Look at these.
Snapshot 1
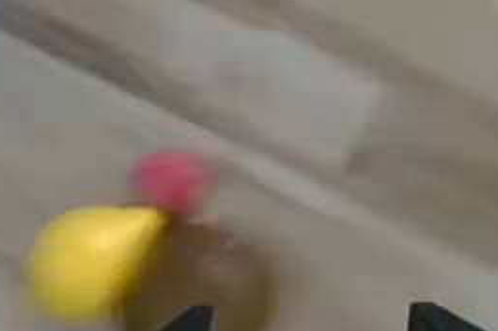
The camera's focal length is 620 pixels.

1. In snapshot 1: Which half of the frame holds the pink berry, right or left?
Left
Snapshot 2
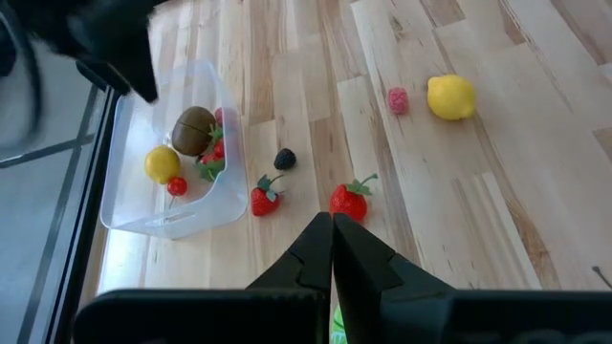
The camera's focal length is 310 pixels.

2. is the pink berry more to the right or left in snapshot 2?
Right
